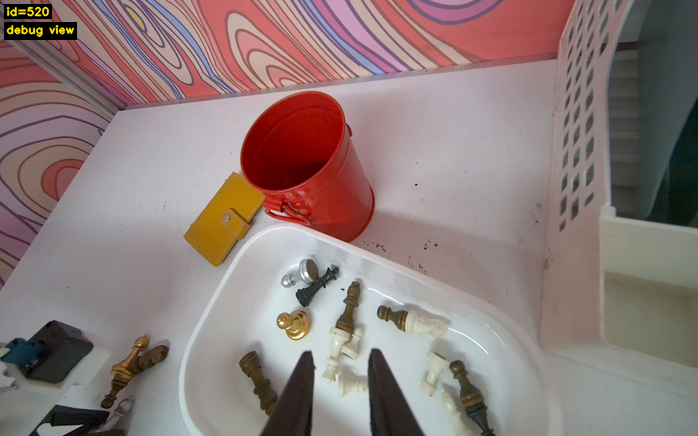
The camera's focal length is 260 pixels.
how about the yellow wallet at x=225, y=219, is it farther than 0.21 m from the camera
yep
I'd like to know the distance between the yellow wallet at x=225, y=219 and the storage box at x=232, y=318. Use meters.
0.129
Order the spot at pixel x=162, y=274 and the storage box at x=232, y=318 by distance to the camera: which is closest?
storage box at x=232, y=318
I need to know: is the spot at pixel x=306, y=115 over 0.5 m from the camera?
nope
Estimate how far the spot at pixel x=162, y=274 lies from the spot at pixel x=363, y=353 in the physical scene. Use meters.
0.295
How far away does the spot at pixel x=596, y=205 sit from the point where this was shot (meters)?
0.154
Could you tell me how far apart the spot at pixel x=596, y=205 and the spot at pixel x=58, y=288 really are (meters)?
0.663
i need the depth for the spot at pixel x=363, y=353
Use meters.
0.238
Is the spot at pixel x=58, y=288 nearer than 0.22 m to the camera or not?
nope
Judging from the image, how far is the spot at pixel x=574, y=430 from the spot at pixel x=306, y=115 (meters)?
0.305
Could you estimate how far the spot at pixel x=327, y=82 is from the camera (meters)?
0.434
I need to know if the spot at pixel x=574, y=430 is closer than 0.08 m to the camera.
nope
